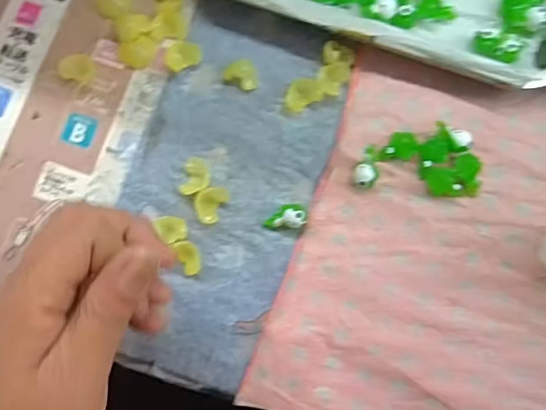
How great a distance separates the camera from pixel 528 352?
1.056 feet

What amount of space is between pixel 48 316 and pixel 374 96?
0.767ft

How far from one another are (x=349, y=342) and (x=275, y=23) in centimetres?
21.1

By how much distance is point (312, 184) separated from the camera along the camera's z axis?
331mm

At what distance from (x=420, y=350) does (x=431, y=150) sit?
124 millimetres

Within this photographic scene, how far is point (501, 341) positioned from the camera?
12.75 inches

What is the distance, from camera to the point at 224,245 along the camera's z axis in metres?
0.324

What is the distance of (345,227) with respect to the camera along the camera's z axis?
33.0 centimetres

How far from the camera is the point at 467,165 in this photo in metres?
0.328

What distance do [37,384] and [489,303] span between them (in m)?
0.258

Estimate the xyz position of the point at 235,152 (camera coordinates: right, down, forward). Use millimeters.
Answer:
(-24, -34, 333)

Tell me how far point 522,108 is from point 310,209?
0.154 metres

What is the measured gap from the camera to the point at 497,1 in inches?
13.78

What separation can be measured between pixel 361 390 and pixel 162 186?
176 millimetres

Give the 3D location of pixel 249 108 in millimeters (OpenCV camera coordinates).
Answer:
(-15, -63, 339)

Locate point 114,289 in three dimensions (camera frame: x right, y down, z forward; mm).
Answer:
(-68, 36, 224)

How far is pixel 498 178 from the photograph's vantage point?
1.112 feet

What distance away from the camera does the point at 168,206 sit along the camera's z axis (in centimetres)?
32.7
